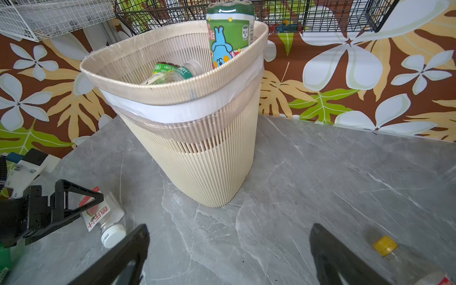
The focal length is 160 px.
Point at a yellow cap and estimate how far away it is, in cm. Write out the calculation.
Position in the image: (385, 244)
Endpoints: (378, 251), (392, 239)
Span in pixels = sqrt((392 - 378)^2 + (251 - 239)^2) = 18 px
Physical span ≈ 3.0 cm
Depth = focal length * physical span / span in pixels = 160 * 3.0 / 18 = 26.7 cm
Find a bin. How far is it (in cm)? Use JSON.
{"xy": [190, 120], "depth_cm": 18.0}
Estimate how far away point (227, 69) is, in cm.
16.6
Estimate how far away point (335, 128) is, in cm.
50.0
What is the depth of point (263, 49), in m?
0.228
